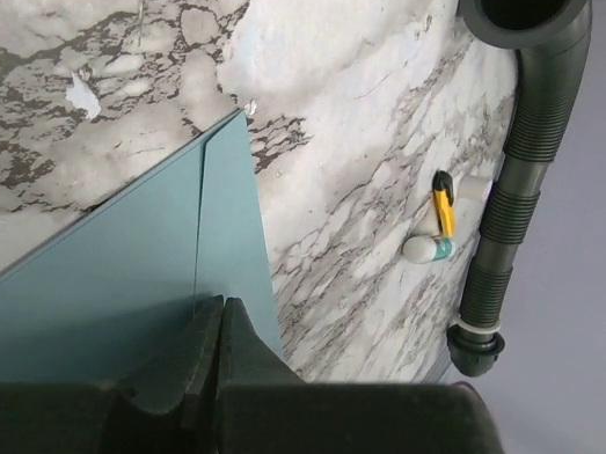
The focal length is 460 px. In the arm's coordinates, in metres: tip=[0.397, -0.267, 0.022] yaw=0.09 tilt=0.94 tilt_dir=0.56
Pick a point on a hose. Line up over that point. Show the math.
Hose: pixel (527, 9)
Going straight down, the gripper lands at: (211, 301)
Gap right in the picture ≈ 0.194 m
Gap up in the picture ≈ 0.086 m
Picture right, in the arm's axes = (cos(yaw), sin(yaw)) = (cos(0.09), sin(0.09)) = (0.996, 0.090)
Picture up, in the arm's axes = (-sin(yaw), cos(yaw)) = (-0.090, 0.996)
Move = gap right · picture right + gap up · picture up = 0.194 · (0.996, 0.090) + 0.086 · (-0.090, 0.996) = (0.185, 0.103) m
New position = tip + move = (0.397, -0.267) + (0.185, 0.103) = (0.582, -0.164) m
Distance to move = √(0.185² + 0.103²) = 0.212 m
Lined up before moving (within 0.02 m)? 0.212 ≥ 0.02, so no
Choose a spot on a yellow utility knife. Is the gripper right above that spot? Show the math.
Yellow utility knife: pixel (443, 192)
Going straight down, the gripper lands at: (211, 301)
Gap right in the picture ≈ 0.225 m
Gap up in the picture ≈ -0.027 m (as if seen from straight overhead; perspective puts the point's pixel above the landing spot)
Picture right, in the arm's axes = (cos(yaw), sin(yaw)) = (cos(0.09), sin(0.09)) = (0.996, 0.090)
Picture up, in the arm's axes = (-sin(yaw), cos(yaw)) = (-0.090, 0.996)
Move = gap right · picture right + gap up · picture up = 0.225 · (0.996, 0.090) + (-0.027) · (-0.090, 0.996) = (0.227, -0.007) m
New position = tip + move = (0.397, -0.267) + (0.227, -0.007) = (0.624, -0.274) m
Distance to move = √(0.227² + (-0.007)²) = 0.227 m
Lined up (within 0.02 m)? 0.227 ≥ 0.02, so no
